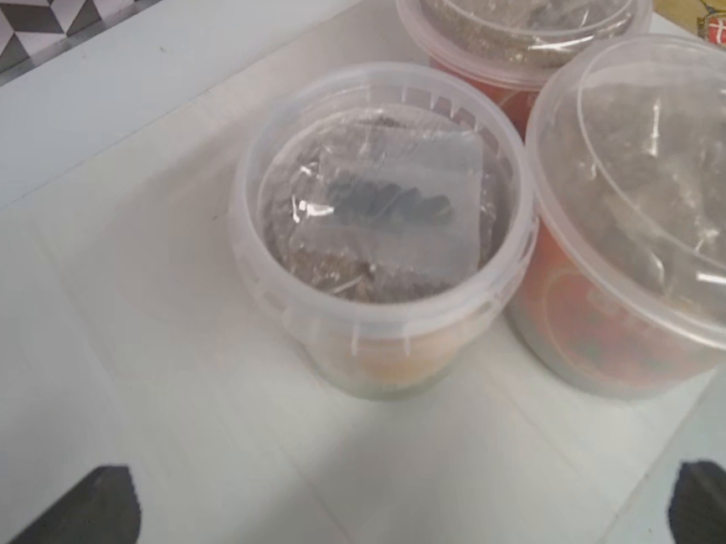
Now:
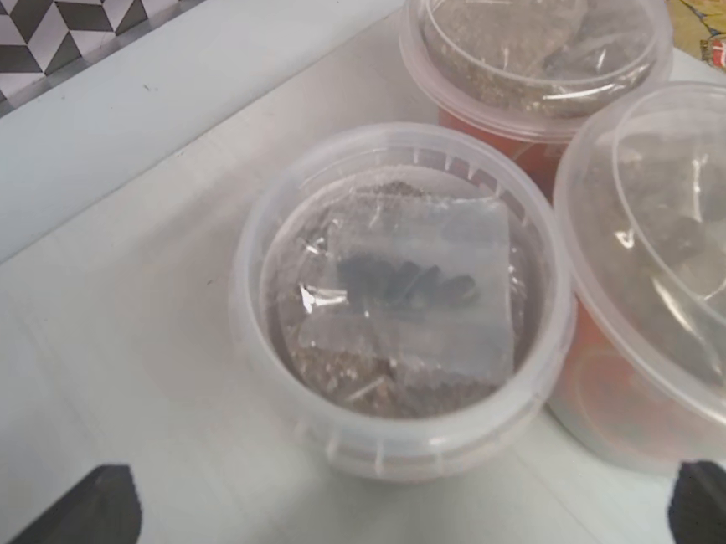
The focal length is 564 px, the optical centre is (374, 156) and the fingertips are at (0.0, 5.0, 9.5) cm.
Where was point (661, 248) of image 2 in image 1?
[619, 179]
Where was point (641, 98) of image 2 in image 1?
[609, 47]
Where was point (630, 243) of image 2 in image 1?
[592, 174]
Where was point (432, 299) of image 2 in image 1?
[410, 215]
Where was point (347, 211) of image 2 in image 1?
[338, 139]
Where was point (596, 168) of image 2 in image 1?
[565, 109]
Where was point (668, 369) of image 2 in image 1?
[621, 283]
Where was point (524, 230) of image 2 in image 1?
[497, 161]
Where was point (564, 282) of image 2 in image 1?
[528, 203]
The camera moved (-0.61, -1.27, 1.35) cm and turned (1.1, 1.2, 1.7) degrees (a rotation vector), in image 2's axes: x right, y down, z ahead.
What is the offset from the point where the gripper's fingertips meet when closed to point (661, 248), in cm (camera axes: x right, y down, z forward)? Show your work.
Same point in image 1: (619, 179)
Lens distortion: small
Corrected for the turn = (619, 179) rotated by (-1.1, -1.2, -1.7) degrees = (606, 183)
Parallax in y = 183 - 248 = -65 px
Pixels from centre = 183 - 156 = 27 px
Depth = (focal length · move down - pixels from centre · move ahead) / parallax = (564 · (-1.27) - 27 · 1.35) / (-65) = (-716.28 - 36.45) / (-65) = -752.73 / (-65) = 11.6 cm
Right of the camera ≈ 5.8 cm
Down from the camera ≈ 1.7 cm
Offset = (right, down, depth) - fingertips = (5.8, 1.7, 11.6) - (0.0, 5.0, 9.5) = (5.8, -3.3, 2.1) cm
Between the fingers? no
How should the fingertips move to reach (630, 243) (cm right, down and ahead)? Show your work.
Same point in image 1: (592, 174)
Lens distortion: small, but non-square pixels can throw off triangulation
Depth by eye ≈ 11.7 cm
Right of the camera ≈ 5.2 cm
Down from the camera ≈ 1.6 cm
Offset = (right, down, depth) - fingertips = (5.2, 1.6, 11.7) - (0.0, 5.0, 9.5) = (5.2, -3.4, 2.2) cm
Between the fingers? no
